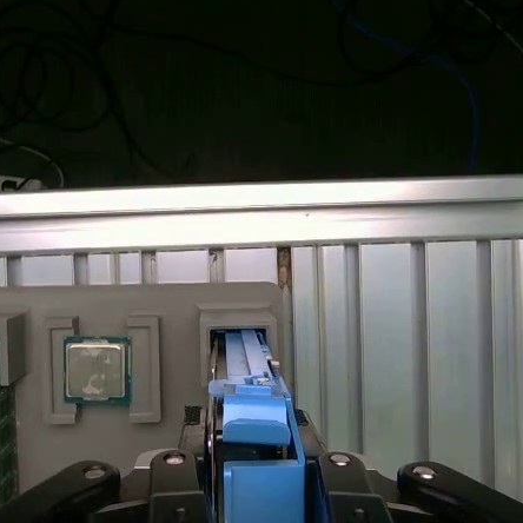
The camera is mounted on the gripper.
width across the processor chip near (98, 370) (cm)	3.5
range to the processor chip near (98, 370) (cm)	25.4
